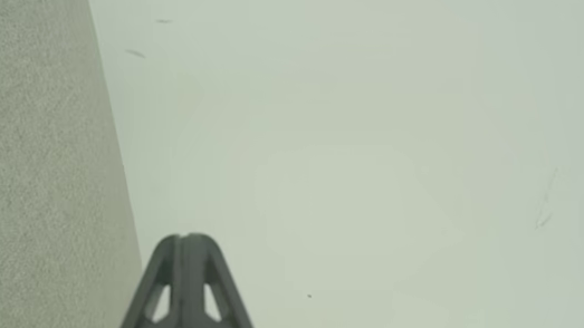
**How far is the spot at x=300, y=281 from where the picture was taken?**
72 centimeters

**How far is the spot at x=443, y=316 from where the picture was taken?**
73 centimeters

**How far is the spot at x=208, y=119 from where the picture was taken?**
62 centimeters

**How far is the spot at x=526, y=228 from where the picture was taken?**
70 centimeters

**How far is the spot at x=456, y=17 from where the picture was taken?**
60 centimeters

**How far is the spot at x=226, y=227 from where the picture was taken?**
67 centimeters

